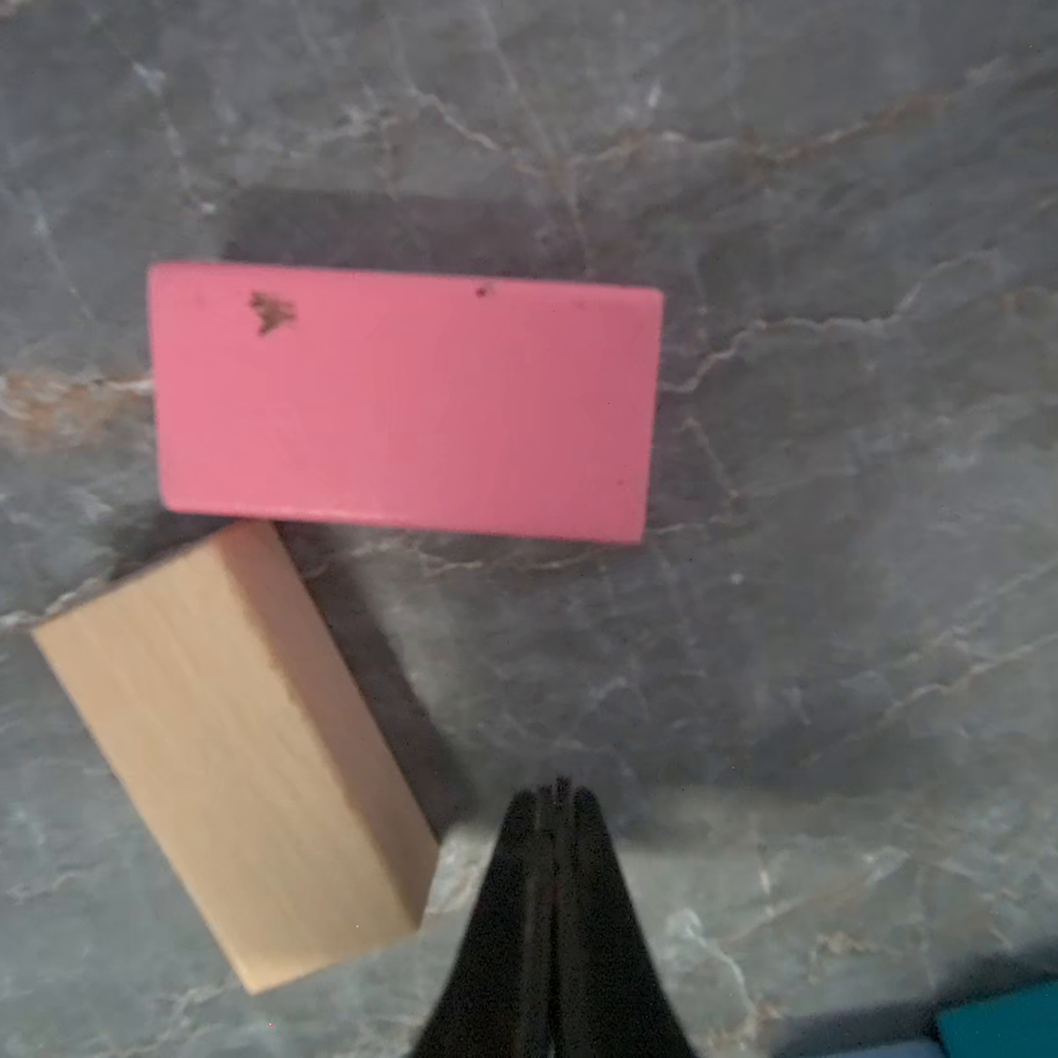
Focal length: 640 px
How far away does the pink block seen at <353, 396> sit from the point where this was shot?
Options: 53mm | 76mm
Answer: 76mm
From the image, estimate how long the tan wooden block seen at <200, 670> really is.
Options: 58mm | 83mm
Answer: 58mm
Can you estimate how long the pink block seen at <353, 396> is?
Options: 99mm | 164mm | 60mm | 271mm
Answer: 60mm
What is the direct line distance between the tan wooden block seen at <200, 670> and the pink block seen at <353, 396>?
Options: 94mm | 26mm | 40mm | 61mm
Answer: 40mm
